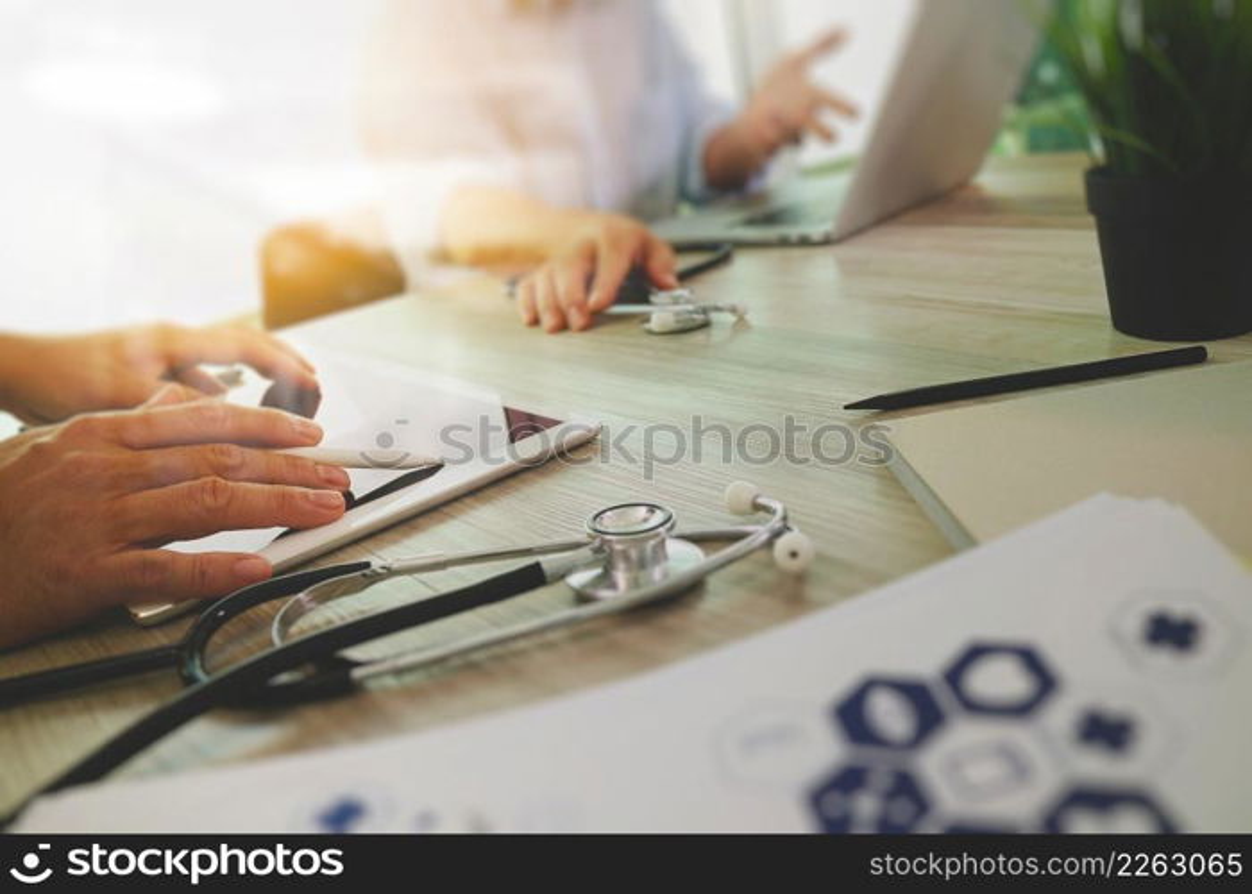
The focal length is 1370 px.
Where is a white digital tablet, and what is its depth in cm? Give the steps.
Location: (396, 430)
Opposite edges: (131, 608), (589, 419)
Span in pixels = √((589 - 131)² + (608 - 419)²) = 495 px
Real span ≈ 20.9 cm
Depth = focal length × real span / span in pixels = 1370 × 20.9 / 495 = 57.8 cm
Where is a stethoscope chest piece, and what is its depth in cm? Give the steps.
Location: (632, 551)
Opposite edges: (566, 581), (673, 530)
Span in pixels = √((673 - 566)² + (581 - 530)²) = 119 px
Real span ≈ 3.8 cm
Depth = focal length × real span / span in pixels = 1370 × 3.8 / 119 = 43.7 cm
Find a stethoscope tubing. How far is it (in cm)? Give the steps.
Location: (276, 667)
Opposite edges: (40, 792), (537, 564)
Span in pixels = √((537 - 40)² + (792 - 564)²) = 547 px
Real span ≈ 16.1 cm
Depth = focal length × real span / span in pixels = 1370 × 16.1 / 547 = 40.3 cm
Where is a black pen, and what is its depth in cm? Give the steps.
Location: (1034, 378)
Opposite edges: (845, 406), (1206, 353)
Span in pixels = √((1206 - 845)² + (406 - 353)²) = 365 px
Real span ≈ 14.2 cm
Depth = focal length × real span / span in pixels = 1370 × 14.2 / 365 = 53.3 cm
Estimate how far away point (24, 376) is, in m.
0.796
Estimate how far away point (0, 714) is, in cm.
43.1
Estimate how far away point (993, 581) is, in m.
0.383
